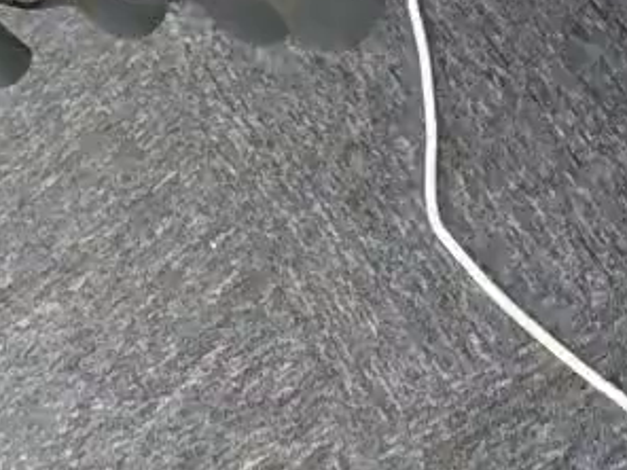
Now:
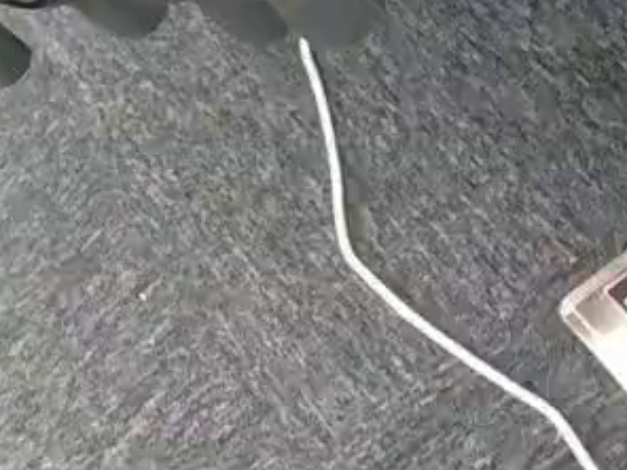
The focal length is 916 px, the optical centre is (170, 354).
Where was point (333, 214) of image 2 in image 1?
[424, 178]
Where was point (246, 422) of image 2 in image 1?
[309, 385]
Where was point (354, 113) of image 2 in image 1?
[458, 72]
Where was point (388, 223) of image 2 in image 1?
[482, 193]
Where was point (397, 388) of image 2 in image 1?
[472, 368]
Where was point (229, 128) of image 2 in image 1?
[322, 76]
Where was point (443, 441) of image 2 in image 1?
[515, 428]
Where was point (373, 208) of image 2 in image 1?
[467, 176]
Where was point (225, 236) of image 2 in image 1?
[306, 190]
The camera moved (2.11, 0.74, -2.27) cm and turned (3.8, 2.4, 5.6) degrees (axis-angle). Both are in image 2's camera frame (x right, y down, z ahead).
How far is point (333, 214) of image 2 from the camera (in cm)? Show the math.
Match in image 1: (424, 178)
Lens distortion: small
With the camera's turn undone = (424, 178) rotated by (-3.8, -2.4, -5.6) degrees = (366, 220)
Disparity in x = 366 - 333 = 33 px
Pixels from centre = 366 - 170 = 196 px
Depth = (focal length · move right - pixels from centre · move ahead) / disparity = (916 · 2.11 - 196 · (-2.27)) / 33 = (1932.76 - (-444.92)) / 33 = 2377.68 / 33 = 72.1 cm
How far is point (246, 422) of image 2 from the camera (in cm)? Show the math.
Match in image 1: (309, 385)
Lens distortion: small
With the camera's turn undone = (309, 385) rotated by (-3.8, -2.4, -5.6) degrees = (276, 434)
Disparity in x = 276 - 246 = 30 px
Pixels from centre = 276 - 170 = 106 px
Depth = (focal length · move right - pixels from centre · move ahead) / disparity = (916 · 2.11 - 106 · (-2.27)) / 30 = (1932.76 - (-240.62)) / 30 = 2173.38 / 30 = 72.4 cm
